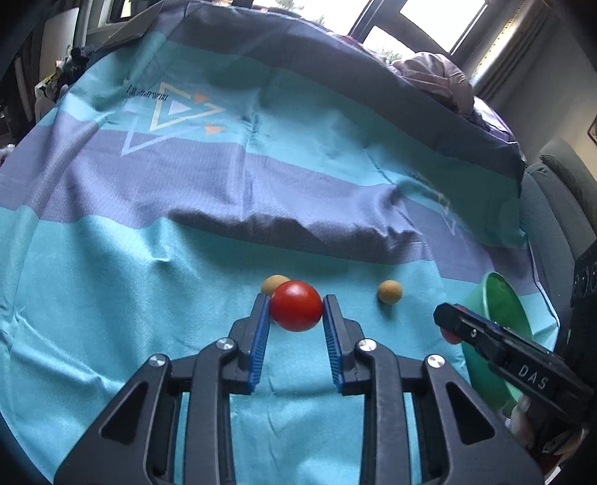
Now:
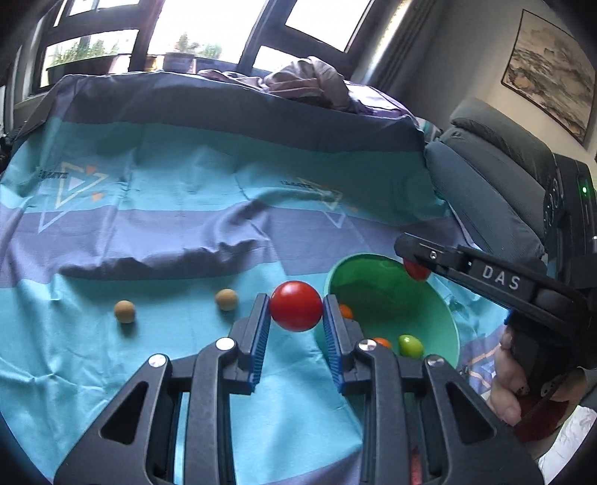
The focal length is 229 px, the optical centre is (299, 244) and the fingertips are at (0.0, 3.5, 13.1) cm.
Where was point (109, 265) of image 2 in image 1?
[260, 223]
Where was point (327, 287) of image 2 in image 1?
[485, 302]
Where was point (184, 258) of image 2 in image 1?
[355, 236]
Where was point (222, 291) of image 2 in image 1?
[387, 281]
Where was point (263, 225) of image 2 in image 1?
[409, 216]
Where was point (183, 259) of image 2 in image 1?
[353, 236]
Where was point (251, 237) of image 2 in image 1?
[409, 228]
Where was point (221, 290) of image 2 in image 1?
[386, 280]
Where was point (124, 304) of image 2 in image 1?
[280, 280]
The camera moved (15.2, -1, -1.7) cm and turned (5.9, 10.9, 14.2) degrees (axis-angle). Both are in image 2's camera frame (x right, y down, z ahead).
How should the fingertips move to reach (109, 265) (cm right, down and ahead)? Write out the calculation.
Match in image 1: (260, 223)
Lens distortion: too large to triangulate
Depth by eye ≈ 19.9 cm
Right of the camera ≈ -22.2 cm
Down from the camera ≈ 2.5 cm
Offset = (right, down, depth) − fingertips = (-22.2, 2.5, 19.9) − (0.0, 3.5, 13.1) = (-22.2, -1.0, 6.8) cm
Between the fingers? no
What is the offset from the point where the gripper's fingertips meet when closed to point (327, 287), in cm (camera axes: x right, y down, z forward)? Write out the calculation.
Match in image 1: (485, 302)
Lens distortion: too large to triangulate
Depth by eye ≈ 23.3 cm
Right of the camera ≈ 3.0 cm
Down from the camera ≈ 4.5 cm
Offset = (right, down, depth) − fingertips = (3.0, 4.5, 23.3) − (0.0, 3.5, 13.1) = (3.0, 1.0, 10.2) cm
Between the fingers? no
